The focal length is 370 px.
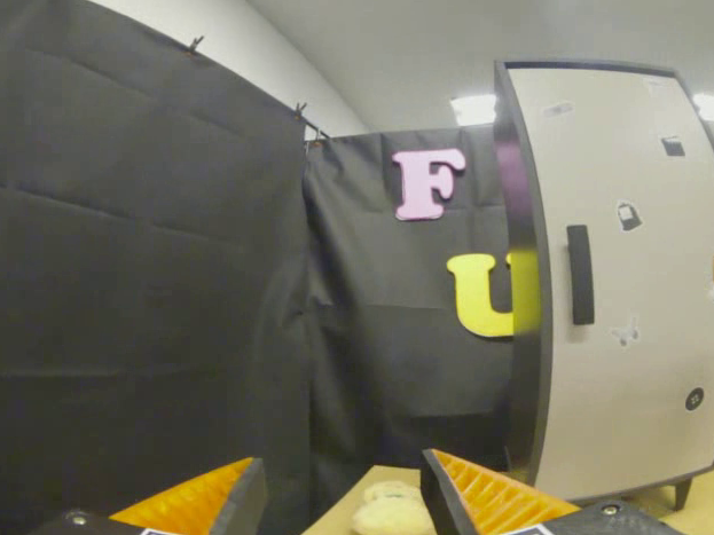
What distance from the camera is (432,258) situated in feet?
3.951

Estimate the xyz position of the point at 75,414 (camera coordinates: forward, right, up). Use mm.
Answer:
(489, -530, -321)

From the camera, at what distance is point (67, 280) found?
0.537m

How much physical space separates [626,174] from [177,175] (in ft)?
3.127

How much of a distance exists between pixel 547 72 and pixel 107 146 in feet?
2.977

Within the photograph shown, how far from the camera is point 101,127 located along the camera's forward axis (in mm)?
614

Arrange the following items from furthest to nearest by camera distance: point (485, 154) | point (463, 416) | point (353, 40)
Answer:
point (353, 40), point (485, 154), point (463, 416)

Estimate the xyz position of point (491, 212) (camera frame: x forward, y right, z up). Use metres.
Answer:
(1.250, 0.486, 0.224)

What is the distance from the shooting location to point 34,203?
1.575 ft

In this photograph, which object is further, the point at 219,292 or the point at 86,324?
the point at 219,292

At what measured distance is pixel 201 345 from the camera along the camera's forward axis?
32.30 inches

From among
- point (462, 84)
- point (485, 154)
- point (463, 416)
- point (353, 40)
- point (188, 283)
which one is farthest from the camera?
point (462, 84)

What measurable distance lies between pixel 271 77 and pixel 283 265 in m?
1.464

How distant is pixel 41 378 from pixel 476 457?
1109 millimetres

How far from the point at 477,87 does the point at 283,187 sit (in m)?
2.390

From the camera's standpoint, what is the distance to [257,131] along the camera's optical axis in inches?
44.67

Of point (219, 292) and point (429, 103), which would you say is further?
point (429, 103)

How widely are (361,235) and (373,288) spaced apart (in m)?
0.222

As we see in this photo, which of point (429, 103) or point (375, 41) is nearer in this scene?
point (375, 41)

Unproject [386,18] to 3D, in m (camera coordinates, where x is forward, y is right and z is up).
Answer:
(1.878, 0.225, 1.849)

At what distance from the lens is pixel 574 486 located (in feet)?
1.281

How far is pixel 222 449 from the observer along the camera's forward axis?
0.795m

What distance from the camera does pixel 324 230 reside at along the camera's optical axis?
1265mm
